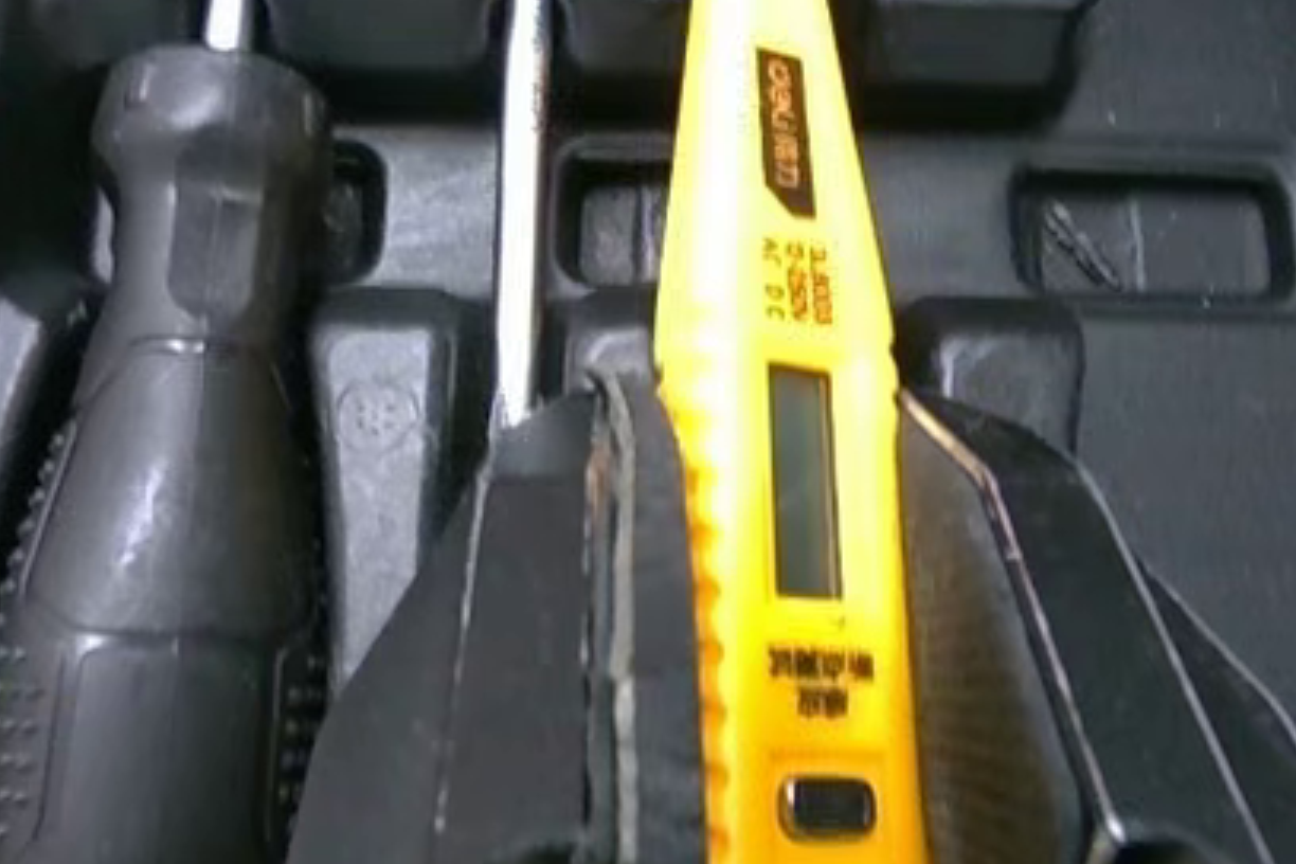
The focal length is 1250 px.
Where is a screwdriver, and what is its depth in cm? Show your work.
Pixel: (773, 309)
Edge pixels: (676, 423), (895, 409)
Size in pixels = sqrt((895 - 676)**2 + (423 - 409)**2) = 219 px
Real size ~ 1.7 cm
Distance from the camera = focal length * real size / size in pixels = 1250 * 1.7 / 219 = 9.7 cm
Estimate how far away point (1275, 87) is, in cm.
12.3
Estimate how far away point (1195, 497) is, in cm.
11.1
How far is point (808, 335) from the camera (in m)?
0.091
